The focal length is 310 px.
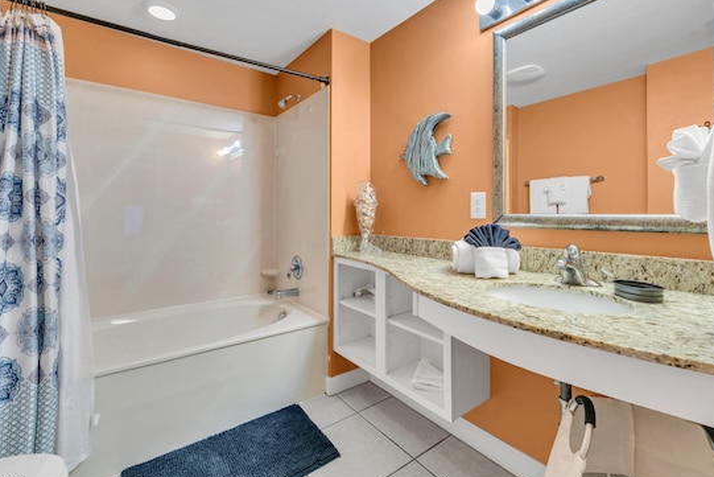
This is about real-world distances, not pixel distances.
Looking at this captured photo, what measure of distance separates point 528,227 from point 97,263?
2.58 meters

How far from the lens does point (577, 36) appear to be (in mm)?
1196

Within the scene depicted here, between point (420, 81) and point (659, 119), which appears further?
point (420, 81)

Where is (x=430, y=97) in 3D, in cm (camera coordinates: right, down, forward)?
(42, -82, 173)

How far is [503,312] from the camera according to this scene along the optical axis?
0.80 meters

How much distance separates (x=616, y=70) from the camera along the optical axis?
3.56ft

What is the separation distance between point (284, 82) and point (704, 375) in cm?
277

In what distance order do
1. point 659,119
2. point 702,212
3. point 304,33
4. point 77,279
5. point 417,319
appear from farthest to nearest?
point 304,33 → point 417,319 → point 77,279 → point 659,119 → point 702,212

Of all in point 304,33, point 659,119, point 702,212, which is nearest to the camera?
point 702,212

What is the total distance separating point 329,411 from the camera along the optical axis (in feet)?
6.05

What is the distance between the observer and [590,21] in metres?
1.16

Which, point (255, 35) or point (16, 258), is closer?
point (16, 258)

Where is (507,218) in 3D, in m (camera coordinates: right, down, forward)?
(0.69, -0.09, 1.41)

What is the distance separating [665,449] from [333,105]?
205cm

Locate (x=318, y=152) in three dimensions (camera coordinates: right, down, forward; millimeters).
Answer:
(-264, -594, 2074)

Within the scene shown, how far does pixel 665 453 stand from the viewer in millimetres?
844

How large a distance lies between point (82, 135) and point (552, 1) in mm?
2702

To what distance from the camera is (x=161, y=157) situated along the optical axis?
2191mm

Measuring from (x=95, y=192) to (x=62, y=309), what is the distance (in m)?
1.19

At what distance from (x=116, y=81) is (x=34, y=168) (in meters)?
1.27

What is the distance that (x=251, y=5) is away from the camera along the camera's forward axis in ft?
5.60

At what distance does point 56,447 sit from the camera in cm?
117
